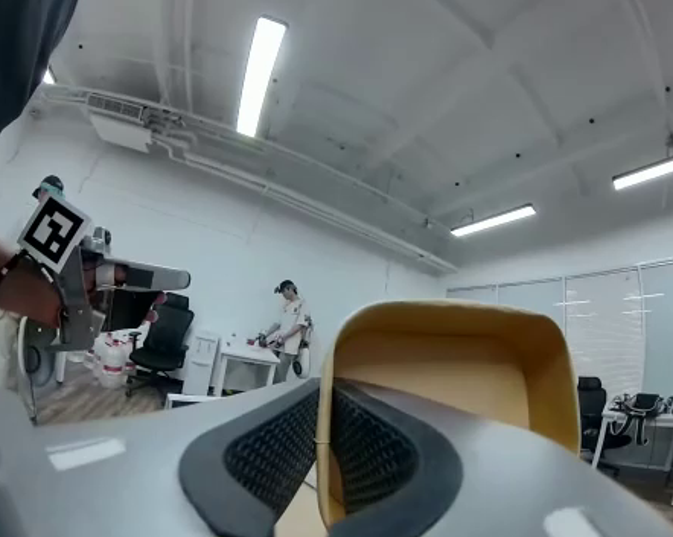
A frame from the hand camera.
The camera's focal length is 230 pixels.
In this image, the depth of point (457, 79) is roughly 76 in.
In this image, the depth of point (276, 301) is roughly 128 in.
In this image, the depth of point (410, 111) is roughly 99 in.
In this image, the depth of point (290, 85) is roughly 88 in.
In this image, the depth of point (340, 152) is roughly 139 in.
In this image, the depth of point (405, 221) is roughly 170 in.
